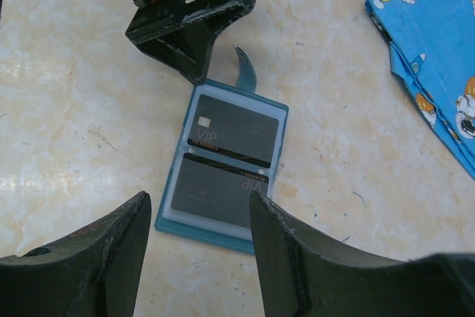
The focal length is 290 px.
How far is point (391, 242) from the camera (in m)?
0.30
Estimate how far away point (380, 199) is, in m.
0.31
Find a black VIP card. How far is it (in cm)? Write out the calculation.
Pixel: (233, 131)
Opposite edges: (194, 118), (274, 143)
Apparent size = √((274 - 194)² + (143 - 118)²) = 84 px
Actual size ≈ 8.4 cm
Depth = focal length × actual size / apparent size = 290 × 8.4 / 84 = 29.0 cm
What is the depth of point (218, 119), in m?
0.28
